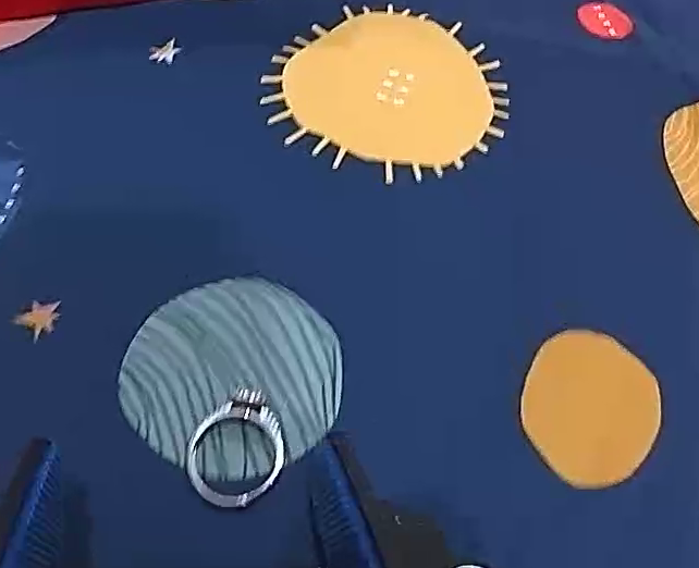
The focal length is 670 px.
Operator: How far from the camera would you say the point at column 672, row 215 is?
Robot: approx. 170 mm
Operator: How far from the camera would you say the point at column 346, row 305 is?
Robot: approx. 154 mm
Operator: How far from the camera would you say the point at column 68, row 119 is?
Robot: approx. 184 mm
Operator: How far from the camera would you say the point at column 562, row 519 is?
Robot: approx. 129 mm
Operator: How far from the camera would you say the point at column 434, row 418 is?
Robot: approx. 140 mm
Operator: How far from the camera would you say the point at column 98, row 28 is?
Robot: approx. 205 mm
